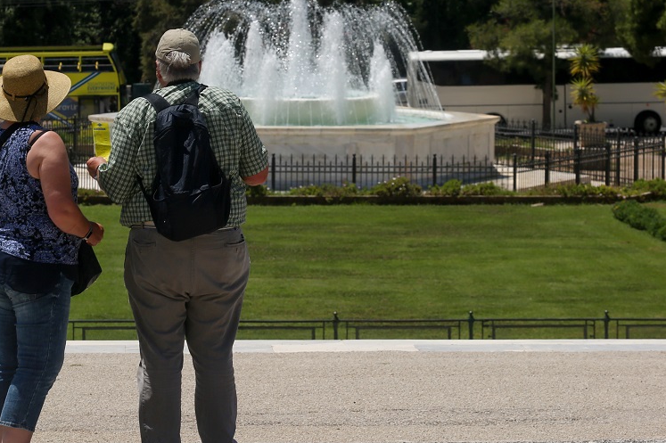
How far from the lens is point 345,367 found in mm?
6571

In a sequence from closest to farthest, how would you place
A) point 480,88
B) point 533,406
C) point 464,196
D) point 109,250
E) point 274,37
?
point 533,406 < point 109,250 < point 464,196 < point 274,37 < point 480,88

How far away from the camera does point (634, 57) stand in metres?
36.1

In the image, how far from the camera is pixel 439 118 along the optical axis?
27.8m

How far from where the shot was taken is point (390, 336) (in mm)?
10942

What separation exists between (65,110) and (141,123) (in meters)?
35.9

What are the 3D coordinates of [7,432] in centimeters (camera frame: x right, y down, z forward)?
(-124, 80, 461)

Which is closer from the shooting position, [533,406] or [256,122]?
[533,406]

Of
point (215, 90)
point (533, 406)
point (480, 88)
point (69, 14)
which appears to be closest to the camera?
point (215, 90)

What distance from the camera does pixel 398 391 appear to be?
20.0ft

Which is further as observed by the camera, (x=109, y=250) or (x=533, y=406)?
(x=109, y=250)

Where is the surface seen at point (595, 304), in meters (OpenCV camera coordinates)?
(2.81, 0.89, 13.04)

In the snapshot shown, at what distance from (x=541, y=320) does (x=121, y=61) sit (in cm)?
5024

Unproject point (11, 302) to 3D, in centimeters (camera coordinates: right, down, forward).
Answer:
(-123, 31, 465)

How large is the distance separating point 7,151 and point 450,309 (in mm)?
8608

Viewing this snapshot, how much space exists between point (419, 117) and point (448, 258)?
14272 millimetres

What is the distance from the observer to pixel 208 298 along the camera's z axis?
4.66 metres

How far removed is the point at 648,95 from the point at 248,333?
31806mm

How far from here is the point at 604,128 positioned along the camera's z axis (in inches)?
1296

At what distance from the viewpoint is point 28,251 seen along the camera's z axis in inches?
180

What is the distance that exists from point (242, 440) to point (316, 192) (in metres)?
15.7

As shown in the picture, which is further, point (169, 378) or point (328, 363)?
point (328, 363)

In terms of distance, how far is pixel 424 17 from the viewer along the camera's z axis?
192ft
